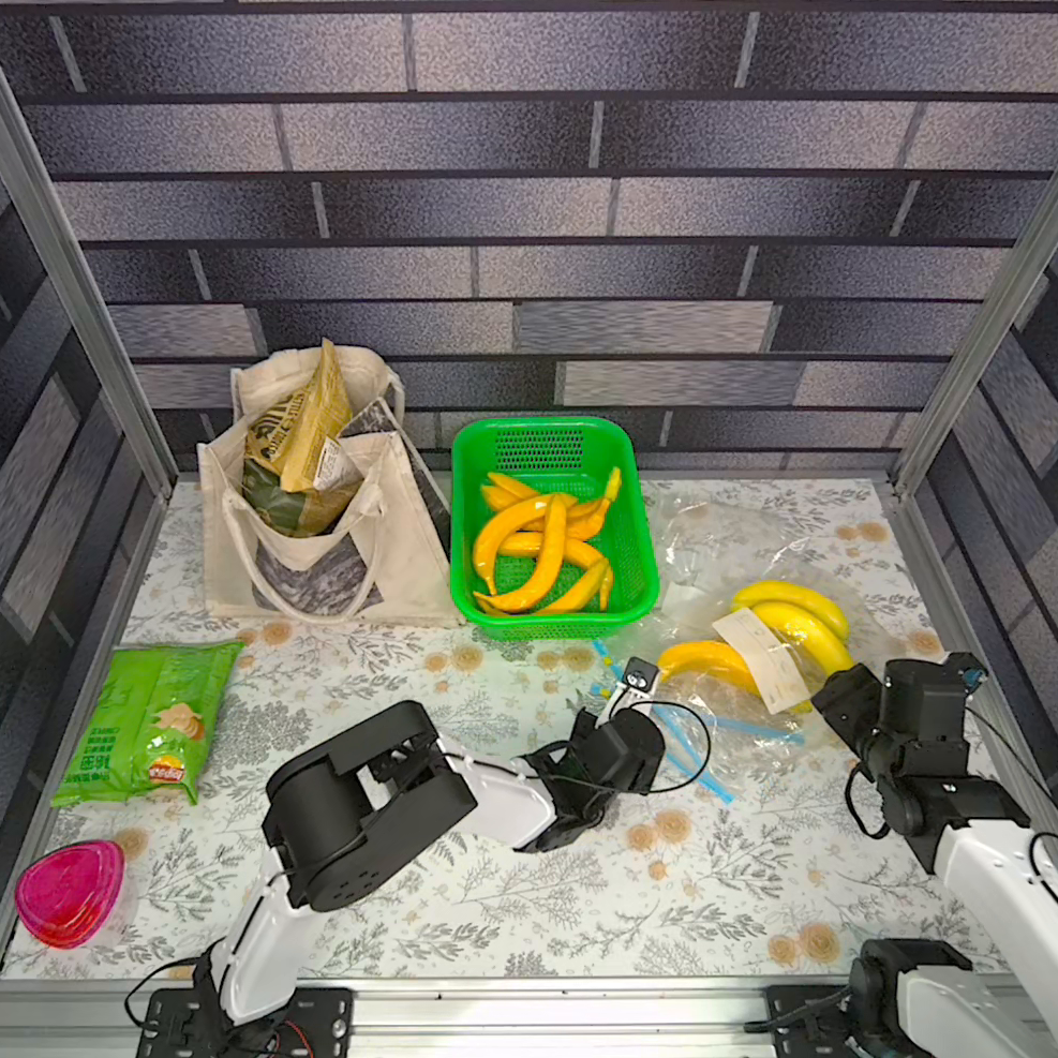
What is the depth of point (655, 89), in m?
0.847
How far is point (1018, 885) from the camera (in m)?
0.527
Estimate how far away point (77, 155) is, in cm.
88.9
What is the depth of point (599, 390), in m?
1.159
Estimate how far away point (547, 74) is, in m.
0.835
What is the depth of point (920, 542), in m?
1.216
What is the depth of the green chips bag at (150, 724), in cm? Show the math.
Edge pixels: (90, 707), (209, 742)
Actual span ≈ 14.7 cm
Span in pixels = √((209 − 90)² + (742 − 707)²) = 124 px
Focal length ≈ 780 px
Depth = focal length × actual span ÷ span in pixels = 780 × 14.7 ÷ 124 = 92.5 cm
